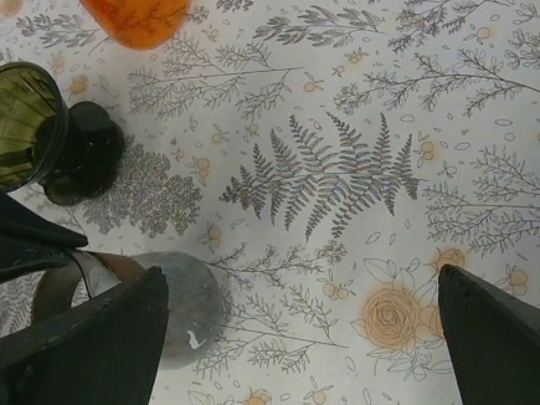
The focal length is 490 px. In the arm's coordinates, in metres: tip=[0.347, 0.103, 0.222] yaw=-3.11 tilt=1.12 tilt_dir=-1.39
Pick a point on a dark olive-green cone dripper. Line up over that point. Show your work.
Dark olive-green cone dripper: at (14, 112)
Spot straight below the gripper: (396, 307)
Offset right in the picture ≈ -0.303 m
Offset up in the picture ≈ 0.167 m
Picture right, in the arm's axes = (cos(yaw), sin(yaw)) = (cos(-3.11), sin(-3.11)) = (-1.000, -0.032)
Picture up, in the arm's axes = (-sin(yaw), cos(yaw)) = (0.032, -1.000)
Move = offset right × picture right + offset up × picture up = -0.303 × (-1.000, -0.032) + 0.167 × (0.032, -1.000) = (0.308, -0.157) m
New position = tip + move = (0.347, 0.103) + (0.308, -0.157) = (0.655, -0.054) m
Distance to move = √(0.308² + (-0.157)²) = 0.346 m
Lined up to begin with (within 0.02 m)? 0.346 ≥ 0.02, so no
